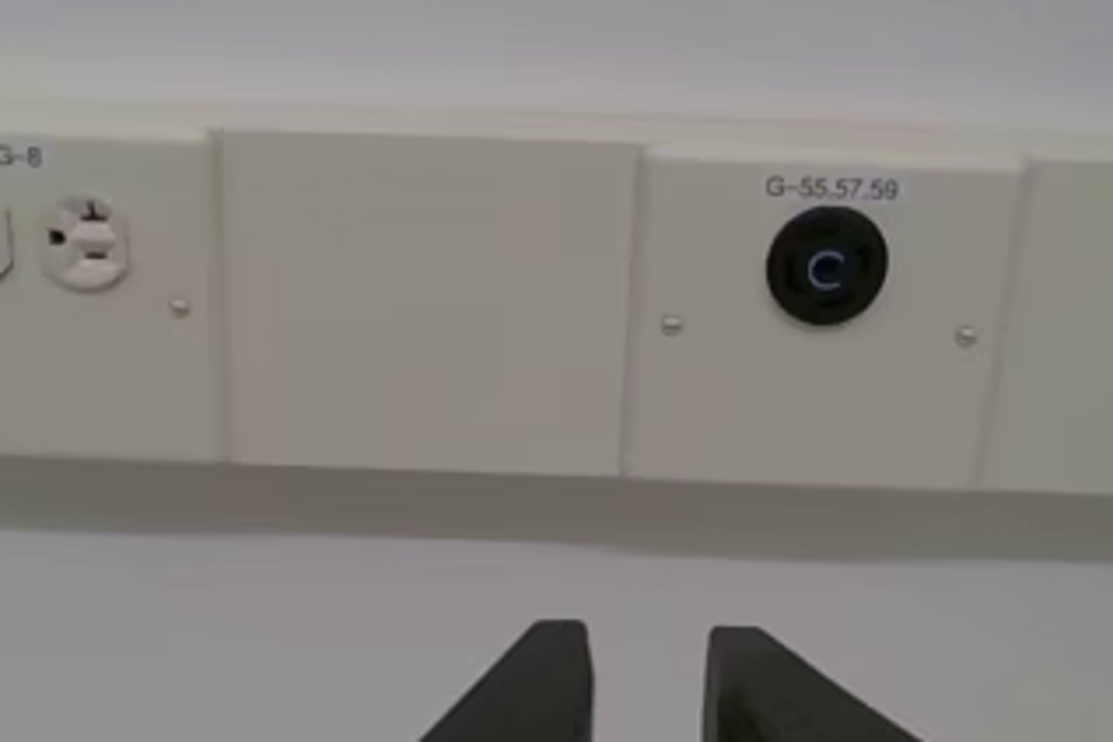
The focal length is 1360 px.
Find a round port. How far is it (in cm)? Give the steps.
Position in the image: (827, 253)
Edges: (768, 267), (887, 267)
Span in the image = 887 - 768 = 119 px
Actual span: about 4.1 cm
Distance from the camera = focal length * actual span / span in the image = 1360 * 4.1 / 119 = 46.9 cm
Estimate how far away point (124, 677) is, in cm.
57.0
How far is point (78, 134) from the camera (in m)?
0.447
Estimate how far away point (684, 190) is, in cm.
45.3
